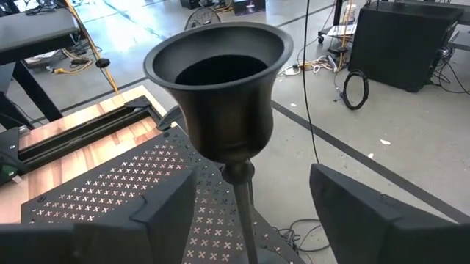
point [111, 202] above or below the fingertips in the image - below
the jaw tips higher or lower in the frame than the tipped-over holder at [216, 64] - lower
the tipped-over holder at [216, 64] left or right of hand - left
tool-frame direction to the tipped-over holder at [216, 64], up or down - up
